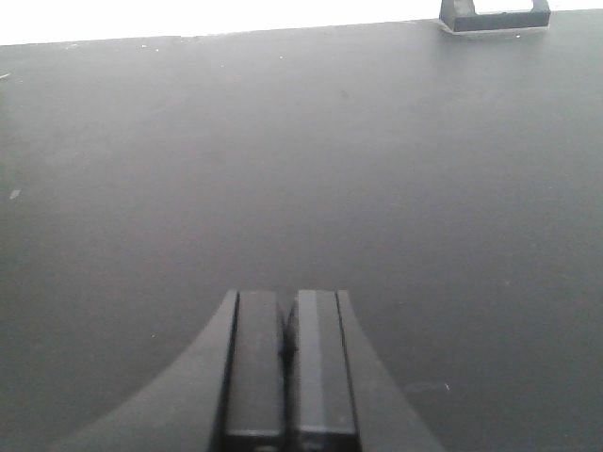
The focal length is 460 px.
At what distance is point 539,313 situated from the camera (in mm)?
272

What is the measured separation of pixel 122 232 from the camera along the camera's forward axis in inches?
14.33

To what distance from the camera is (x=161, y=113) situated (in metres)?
0.556

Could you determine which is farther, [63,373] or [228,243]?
[228,243]

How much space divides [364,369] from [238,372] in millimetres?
23

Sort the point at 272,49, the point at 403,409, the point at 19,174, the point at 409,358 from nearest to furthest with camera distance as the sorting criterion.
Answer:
the point at 403,409 → the point at 409,358 → the point at 19,174 → the point at 272,49

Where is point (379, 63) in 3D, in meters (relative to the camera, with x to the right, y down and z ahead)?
(0.124, -0.199, 0.655)

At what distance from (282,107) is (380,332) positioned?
343 millimetres

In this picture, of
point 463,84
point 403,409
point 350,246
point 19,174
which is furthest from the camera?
point 463,84

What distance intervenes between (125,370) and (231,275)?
8.8 centimetres

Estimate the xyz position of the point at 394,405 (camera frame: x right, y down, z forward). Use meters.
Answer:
(0.017, 0.033, 0.076)

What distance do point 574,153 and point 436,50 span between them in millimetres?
323

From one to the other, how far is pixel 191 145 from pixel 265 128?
8.1 centimetres

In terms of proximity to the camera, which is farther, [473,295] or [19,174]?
[19,174]

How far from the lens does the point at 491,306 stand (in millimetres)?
279

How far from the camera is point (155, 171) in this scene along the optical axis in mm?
441

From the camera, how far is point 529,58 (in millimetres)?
626

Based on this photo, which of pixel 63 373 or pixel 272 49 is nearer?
pixel 63 373

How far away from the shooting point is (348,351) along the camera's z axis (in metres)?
0.092

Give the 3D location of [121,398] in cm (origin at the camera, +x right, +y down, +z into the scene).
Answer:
(-9.3, 10.6, 25.6)

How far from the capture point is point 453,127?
0.474 m

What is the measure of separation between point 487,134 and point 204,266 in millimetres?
307

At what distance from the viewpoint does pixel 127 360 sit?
0.855 ft
